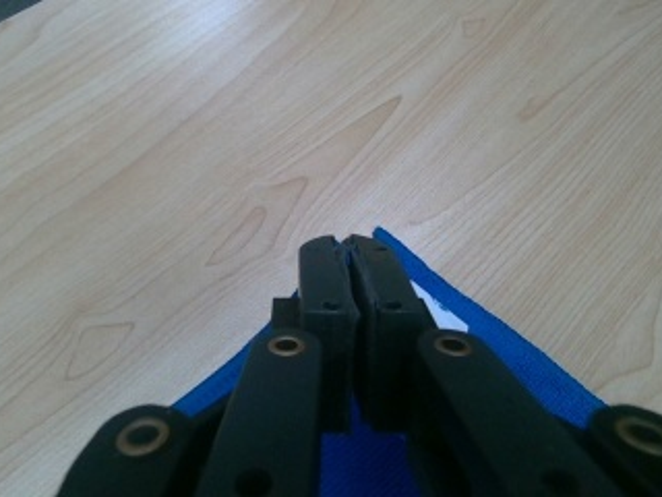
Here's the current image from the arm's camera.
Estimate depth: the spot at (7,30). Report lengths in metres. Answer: About 0.230 m from the camera.
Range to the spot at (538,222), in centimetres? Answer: Approximately 21.5 cm.
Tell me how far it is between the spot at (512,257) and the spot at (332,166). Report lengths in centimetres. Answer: Approximately 9.1 cm.
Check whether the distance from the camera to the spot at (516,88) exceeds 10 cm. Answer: yep
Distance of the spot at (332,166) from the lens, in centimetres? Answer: About 21.5 cm from the camera.
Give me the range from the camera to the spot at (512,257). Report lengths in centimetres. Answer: Maybe 20.5 cm.
